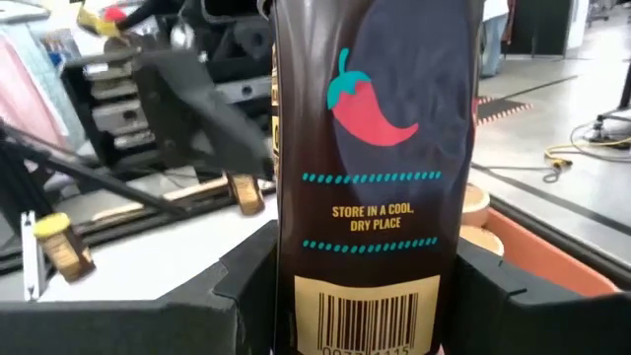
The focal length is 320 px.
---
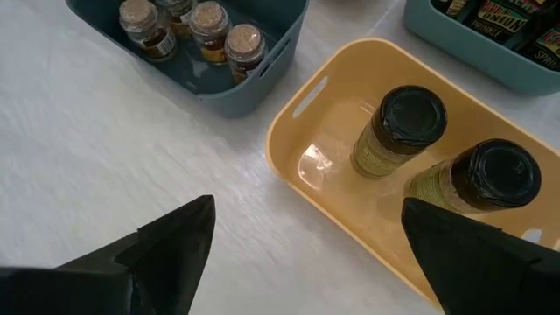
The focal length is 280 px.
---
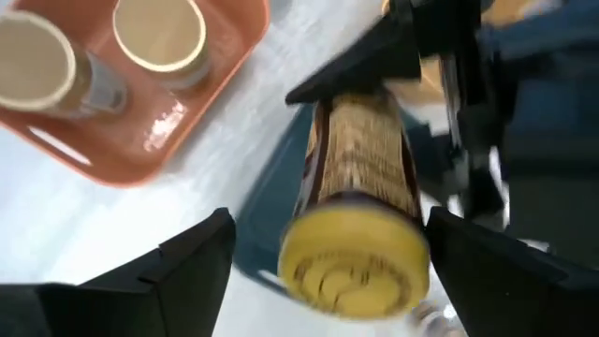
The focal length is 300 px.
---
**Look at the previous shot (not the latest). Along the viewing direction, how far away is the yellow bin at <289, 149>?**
264 mm

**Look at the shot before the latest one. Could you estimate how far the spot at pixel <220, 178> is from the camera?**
285 mm

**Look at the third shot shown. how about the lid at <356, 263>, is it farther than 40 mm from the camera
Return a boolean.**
true

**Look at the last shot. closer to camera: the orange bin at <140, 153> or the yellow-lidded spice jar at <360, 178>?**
the yellow-lidded spice jar

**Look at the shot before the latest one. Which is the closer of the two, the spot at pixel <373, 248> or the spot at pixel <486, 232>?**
the spot at pixel <486, 232>

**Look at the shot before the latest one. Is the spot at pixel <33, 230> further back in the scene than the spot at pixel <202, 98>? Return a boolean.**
true

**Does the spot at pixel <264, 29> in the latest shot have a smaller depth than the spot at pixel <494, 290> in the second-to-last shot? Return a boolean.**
false

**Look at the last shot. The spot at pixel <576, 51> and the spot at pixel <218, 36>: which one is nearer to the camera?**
the spot at pixel <576, 51>

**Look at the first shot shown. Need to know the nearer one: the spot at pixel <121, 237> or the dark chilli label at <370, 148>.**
the dark chilli label at <370, 148>

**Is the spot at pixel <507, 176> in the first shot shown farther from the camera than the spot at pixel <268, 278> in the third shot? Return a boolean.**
true

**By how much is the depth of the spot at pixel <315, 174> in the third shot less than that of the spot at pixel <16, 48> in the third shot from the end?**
2730 mm

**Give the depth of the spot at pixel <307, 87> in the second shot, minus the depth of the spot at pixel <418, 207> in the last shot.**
122 mm

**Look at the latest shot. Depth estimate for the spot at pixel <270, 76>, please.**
334 mm

